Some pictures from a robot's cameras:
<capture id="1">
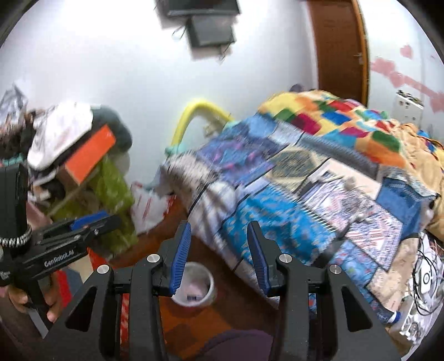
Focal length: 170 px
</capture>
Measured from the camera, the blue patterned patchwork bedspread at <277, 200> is 44 centimeters away.
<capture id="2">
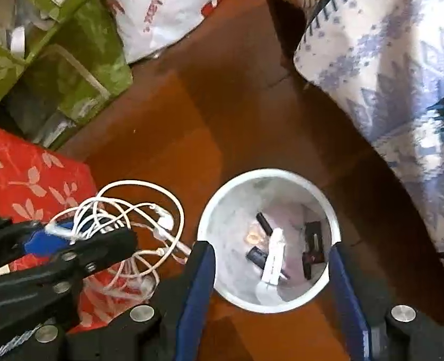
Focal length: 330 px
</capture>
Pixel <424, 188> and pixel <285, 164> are 40 centimeters apart.
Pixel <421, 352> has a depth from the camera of 5 centimeters.
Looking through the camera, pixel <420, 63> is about 18 centimeters away.
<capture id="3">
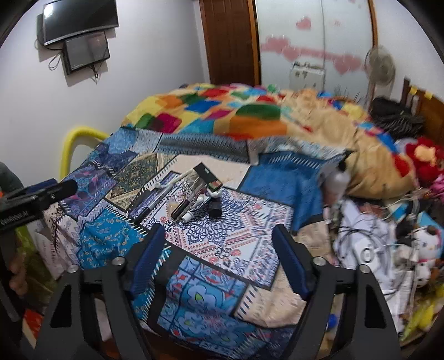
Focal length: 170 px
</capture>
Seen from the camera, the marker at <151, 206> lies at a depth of 37 centimeters.
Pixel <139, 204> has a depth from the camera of 37 centimeters.
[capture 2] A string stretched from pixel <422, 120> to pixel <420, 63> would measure 4 centimeters.
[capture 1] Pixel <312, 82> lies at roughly 219 centimeters from the camera.
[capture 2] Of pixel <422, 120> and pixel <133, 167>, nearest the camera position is pixel <422, 120>.
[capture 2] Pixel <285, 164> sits 62 centimeters from the camera.
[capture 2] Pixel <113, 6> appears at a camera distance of 70 centimeters.
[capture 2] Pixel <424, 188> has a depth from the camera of 22 centimeters.
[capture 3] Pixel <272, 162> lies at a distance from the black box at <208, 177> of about 21 centimeters.
